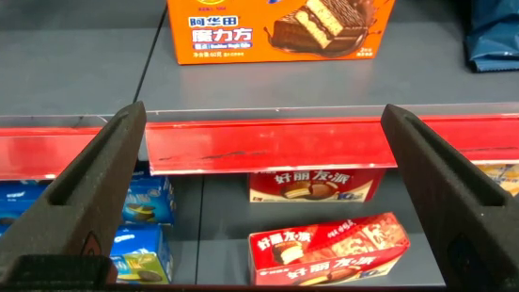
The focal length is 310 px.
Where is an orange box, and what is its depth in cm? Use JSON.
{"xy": [277, 6], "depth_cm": 24.4}
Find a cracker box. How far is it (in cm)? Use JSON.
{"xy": [344, 251], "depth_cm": 46.9}
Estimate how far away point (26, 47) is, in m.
0.301
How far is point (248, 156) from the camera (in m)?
0.242
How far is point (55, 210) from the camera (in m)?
0.072
